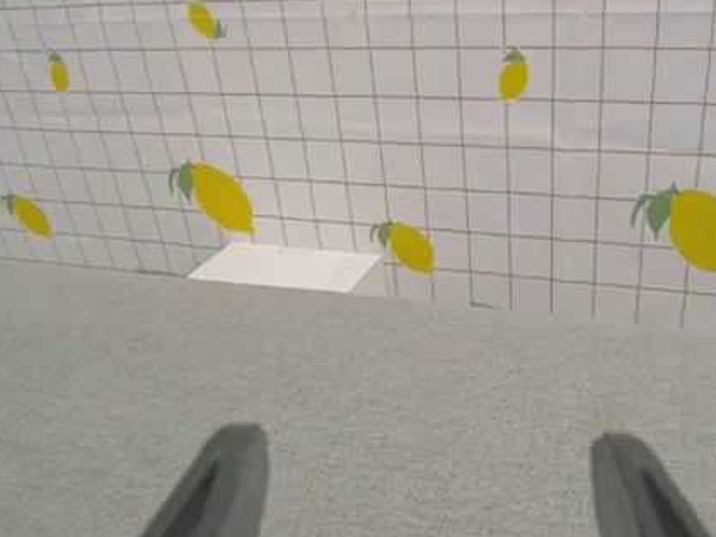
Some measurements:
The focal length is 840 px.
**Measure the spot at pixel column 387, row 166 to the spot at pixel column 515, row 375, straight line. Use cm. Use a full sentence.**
Measured point to point, the spot at pixel column 387, row 166 and the spot at pixel column 515, row 375 are 61.8 cm apart.

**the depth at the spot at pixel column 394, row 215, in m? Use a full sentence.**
The spot at pixel column 394, row 215 lies at roughly 0.988 m from the camera.

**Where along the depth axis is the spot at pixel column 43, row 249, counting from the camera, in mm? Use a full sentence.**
From where the picture was taken, the spot at pixel column 43, row 249 is about 1235 mm away.

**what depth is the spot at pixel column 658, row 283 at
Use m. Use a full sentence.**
The spot at pixel column 658, row 283 lies at roughly 0.888 m from the camera.

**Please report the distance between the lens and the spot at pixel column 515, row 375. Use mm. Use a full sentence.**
The distance from the camera to the spot at pixel column 515, row 375 is 367 mm.

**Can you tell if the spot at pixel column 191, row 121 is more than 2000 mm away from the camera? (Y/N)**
N

